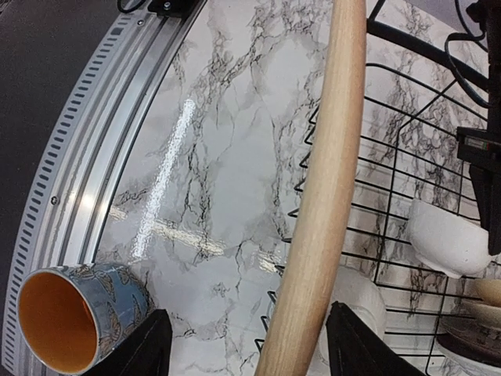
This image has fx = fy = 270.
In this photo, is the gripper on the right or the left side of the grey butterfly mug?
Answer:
right
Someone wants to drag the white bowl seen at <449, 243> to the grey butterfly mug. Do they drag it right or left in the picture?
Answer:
left
